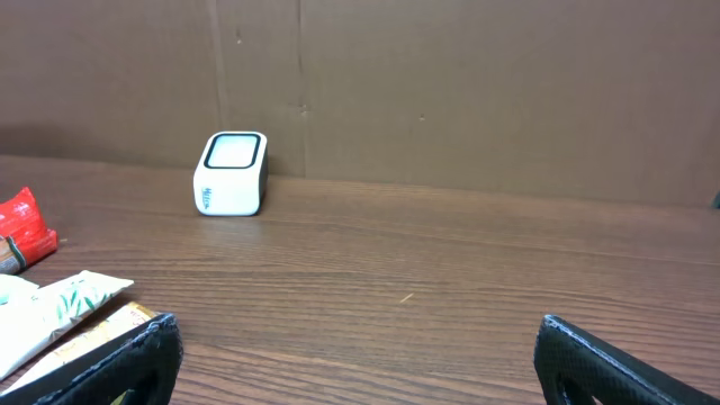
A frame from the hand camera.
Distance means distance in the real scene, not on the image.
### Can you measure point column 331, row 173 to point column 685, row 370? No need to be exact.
around 51 centimeters

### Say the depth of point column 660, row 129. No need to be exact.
around 55 centimeters

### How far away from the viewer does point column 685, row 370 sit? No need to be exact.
around 31 centimeters

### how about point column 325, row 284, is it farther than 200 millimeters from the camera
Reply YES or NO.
YES

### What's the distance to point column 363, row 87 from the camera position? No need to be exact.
around 58 centimeters

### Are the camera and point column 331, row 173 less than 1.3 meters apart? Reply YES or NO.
YES

